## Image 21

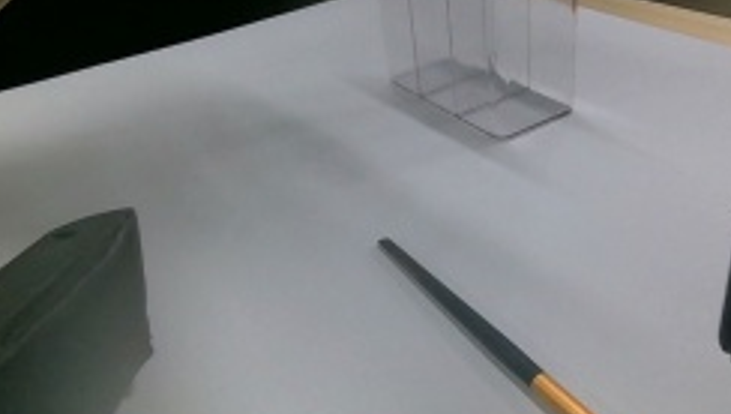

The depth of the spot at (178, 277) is 31cm.
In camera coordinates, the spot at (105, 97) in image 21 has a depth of 53cm.
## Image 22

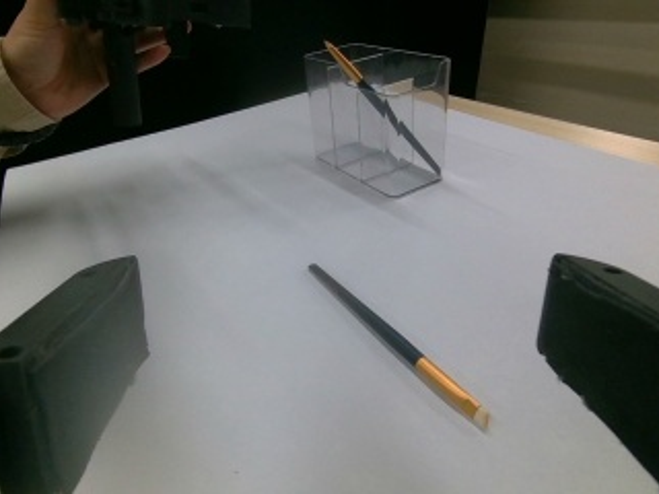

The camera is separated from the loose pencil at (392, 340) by 24cm.
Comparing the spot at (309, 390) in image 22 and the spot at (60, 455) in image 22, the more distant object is the spot at (309, 390) in image 22.
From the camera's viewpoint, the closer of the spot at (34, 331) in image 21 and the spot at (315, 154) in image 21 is the spot at (34, 331) in image 21.
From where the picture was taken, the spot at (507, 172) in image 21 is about 34cm away.
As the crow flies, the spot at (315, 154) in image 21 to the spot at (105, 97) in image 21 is 23cm.
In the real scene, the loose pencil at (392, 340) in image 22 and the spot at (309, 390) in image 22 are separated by 5cm, point to point.
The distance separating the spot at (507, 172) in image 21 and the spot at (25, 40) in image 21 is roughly 96cm.
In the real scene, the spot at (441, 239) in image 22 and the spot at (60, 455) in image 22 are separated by 29cm, point to point.
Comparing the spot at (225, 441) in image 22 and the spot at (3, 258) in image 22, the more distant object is the spot at (3, 258) in image 22.
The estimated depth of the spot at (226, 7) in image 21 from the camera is 110cm.
